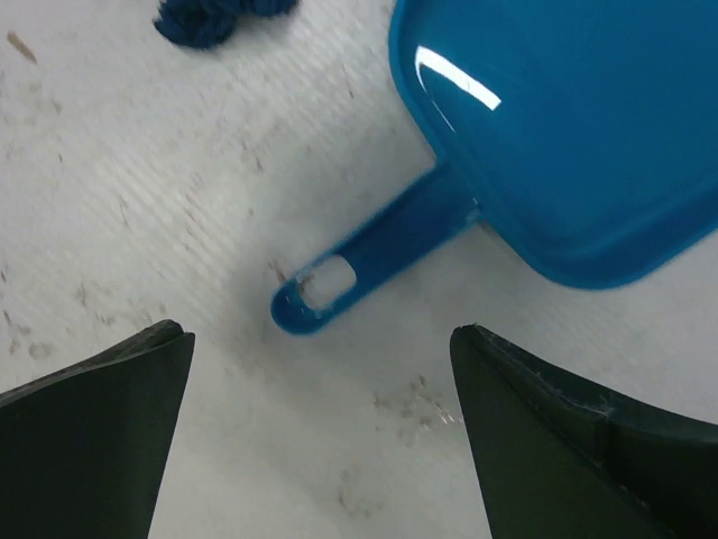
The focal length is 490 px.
For alignment with the blue dustpan at 597,125, is a left correction of the hand required? Answer: No.
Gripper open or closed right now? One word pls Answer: Open
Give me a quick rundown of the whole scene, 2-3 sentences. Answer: A blue plastic dustpan lies on a whitish, scuffed and stained surface, running out of frame at the upper right. Two dark gripper fingers come in from the bottom corners, and part of a dark blue, fuzzy-looking item shows at the top edge. There's also a small brownish sliver near the top left corner.
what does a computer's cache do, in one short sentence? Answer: It keeps frequently used data in fast storage so it can be accessed quicker.
How far must you still advance to be level with the blue dustpan at 597,125? Answer: 0.055 metres.
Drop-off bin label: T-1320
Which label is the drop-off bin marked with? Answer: T-1320
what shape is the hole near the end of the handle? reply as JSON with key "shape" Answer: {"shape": "elongated oval"}
